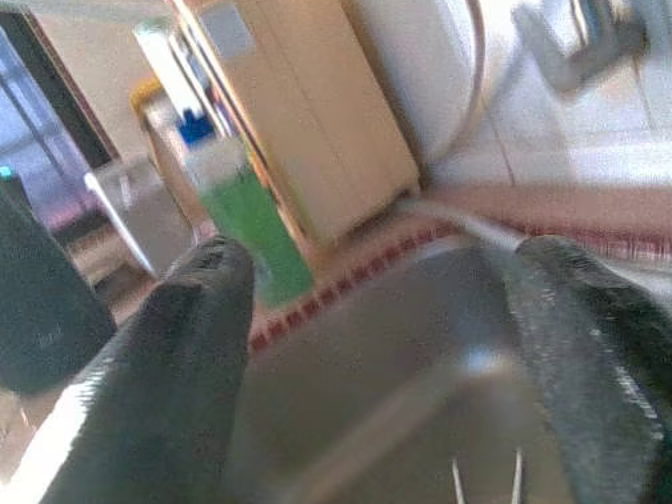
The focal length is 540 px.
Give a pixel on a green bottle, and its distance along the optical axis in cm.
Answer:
[250, 218], 48.5 cm

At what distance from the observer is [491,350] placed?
0.494 metres

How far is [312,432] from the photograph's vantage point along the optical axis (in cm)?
49.4

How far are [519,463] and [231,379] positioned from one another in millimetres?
393

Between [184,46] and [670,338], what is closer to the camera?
[670,338]

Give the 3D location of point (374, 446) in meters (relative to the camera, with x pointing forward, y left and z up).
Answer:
(0.499, -0.035, -0.178)

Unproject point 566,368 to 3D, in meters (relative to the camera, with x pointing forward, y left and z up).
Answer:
(0.078, -0.034, -0.017)

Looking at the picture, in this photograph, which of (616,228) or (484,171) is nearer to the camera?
(616,228)

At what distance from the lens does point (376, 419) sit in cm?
50.9

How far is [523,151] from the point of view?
475 millimetres

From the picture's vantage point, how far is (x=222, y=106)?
533mm

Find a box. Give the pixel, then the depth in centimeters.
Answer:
[303,104], 53.0 centimeters

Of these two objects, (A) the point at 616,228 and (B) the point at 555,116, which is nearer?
(A) the point at 616,228

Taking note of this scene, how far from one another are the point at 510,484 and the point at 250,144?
0.372 meters

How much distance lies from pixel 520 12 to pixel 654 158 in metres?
0.146

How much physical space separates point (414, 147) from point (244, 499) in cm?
39.8

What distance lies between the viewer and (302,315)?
486mm

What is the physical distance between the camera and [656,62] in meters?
0.326

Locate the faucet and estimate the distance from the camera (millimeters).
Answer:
(582, 11), 308 millimeters

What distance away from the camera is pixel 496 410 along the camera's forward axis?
0.469m
